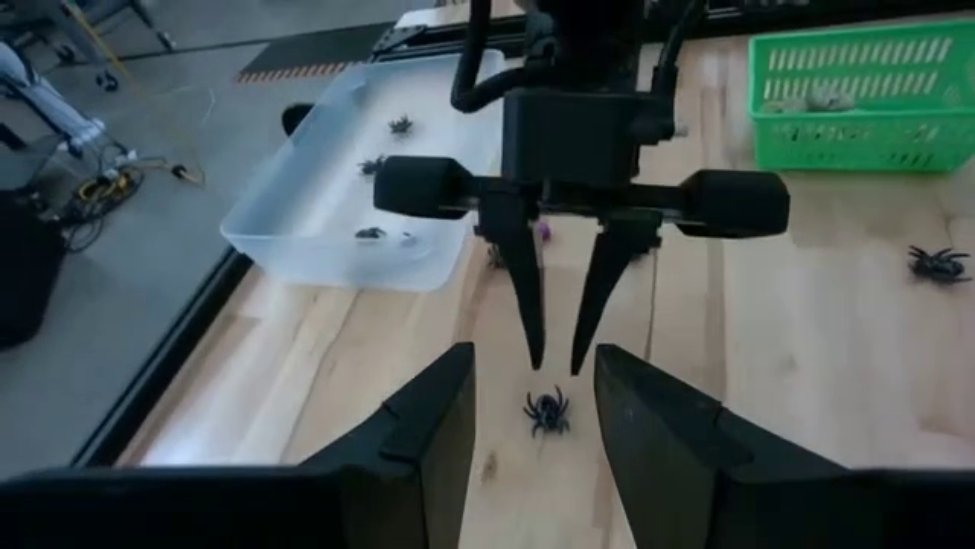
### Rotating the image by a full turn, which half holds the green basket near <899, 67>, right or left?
Right

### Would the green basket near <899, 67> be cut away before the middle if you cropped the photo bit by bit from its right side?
Yes

